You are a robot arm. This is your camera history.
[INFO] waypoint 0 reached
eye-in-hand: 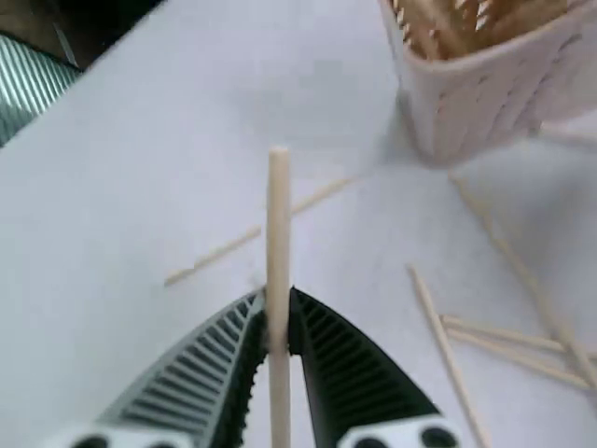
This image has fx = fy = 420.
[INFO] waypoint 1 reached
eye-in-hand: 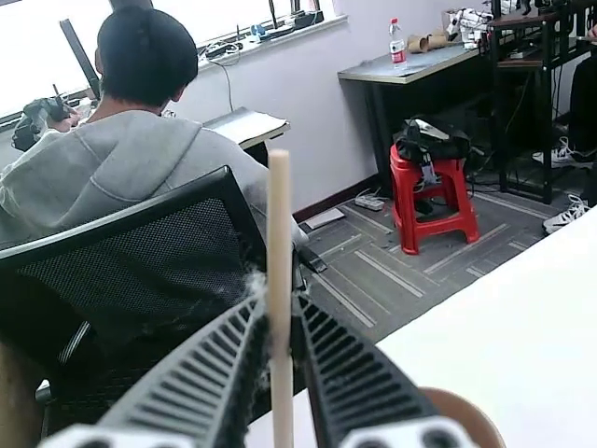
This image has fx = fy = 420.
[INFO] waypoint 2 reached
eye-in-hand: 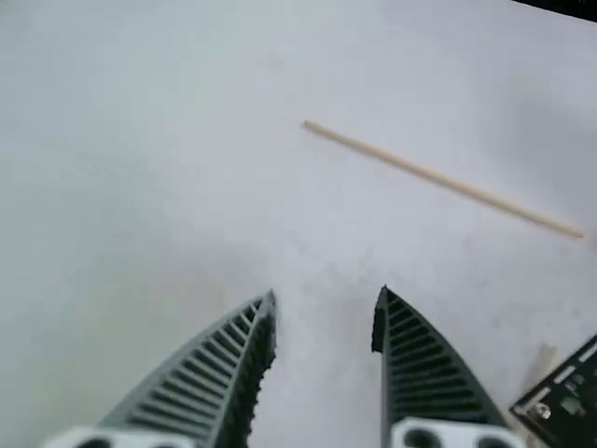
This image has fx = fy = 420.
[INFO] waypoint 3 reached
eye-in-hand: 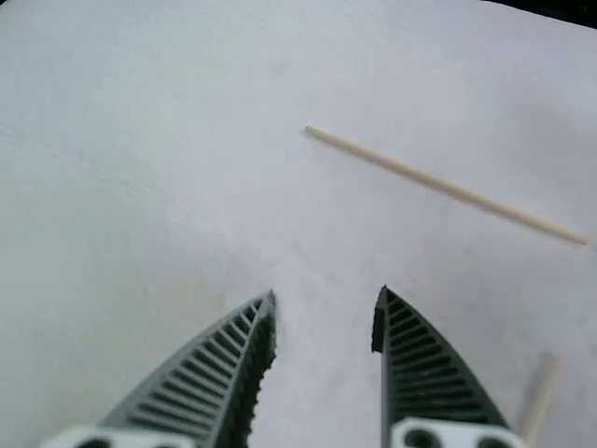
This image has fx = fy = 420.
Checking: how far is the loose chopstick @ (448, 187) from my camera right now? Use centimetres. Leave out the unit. 26.6
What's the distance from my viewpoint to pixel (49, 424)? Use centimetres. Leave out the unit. 20.9
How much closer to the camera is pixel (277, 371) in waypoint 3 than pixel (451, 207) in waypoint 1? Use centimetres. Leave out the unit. 184.1
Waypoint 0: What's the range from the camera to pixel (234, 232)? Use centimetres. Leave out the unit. 35.2
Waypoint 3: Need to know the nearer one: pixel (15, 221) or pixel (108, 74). pixel (15, 221)
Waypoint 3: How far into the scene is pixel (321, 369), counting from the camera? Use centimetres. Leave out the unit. 21.4
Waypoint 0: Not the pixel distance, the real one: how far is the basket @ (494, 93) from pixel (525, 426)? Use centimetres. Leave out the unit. 20.8
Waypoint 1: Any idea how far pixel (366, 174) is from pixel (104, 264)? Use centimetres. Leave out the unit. 211.8
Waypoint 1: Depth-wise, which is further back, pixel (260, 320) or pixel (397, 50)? pixel (397, 50)
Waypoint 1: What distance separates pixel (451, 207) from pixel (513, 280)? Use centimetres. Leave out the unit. 160.2
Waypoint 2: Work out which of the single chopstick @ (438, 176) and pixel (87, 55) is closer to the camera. single chopstick @ (438, 176)
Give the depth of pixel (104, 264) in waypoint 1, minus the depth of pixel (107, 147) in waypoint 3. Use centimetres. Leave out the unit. 34.0
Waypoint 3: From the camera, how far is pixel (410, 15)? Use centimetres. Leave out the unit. 35.2
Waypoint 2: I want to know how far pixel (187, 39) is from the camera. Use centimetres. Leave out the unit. 34.8
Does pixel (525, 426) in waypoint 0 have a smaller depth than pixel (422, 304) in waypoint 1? Yes.
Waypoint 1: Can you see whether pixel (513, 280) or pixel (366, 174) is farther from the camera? pixel (366, 174)
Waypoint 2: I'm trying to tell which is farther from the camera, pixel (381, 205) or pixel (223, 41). pixel (223, 41)
